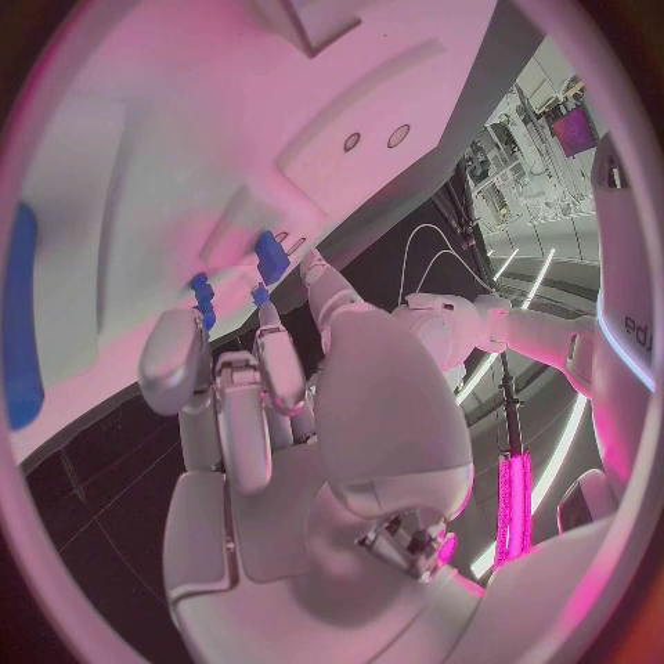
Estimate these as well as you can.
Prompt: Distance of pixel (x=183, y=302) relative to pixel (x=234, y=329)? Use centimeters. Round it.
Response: The distance is about 21 cm.

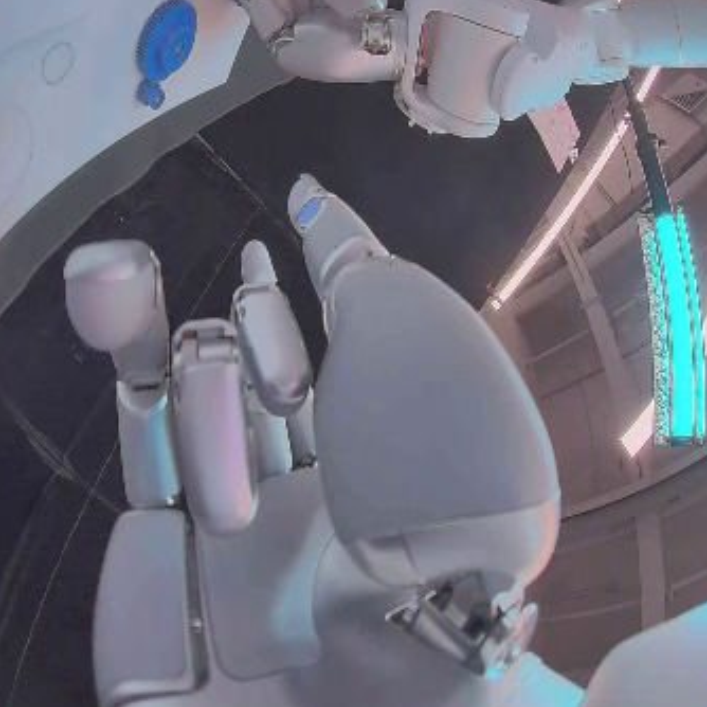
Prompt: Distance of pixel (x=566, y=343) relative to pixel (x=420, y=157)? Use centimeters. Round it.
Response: The distance is about 229 cm.

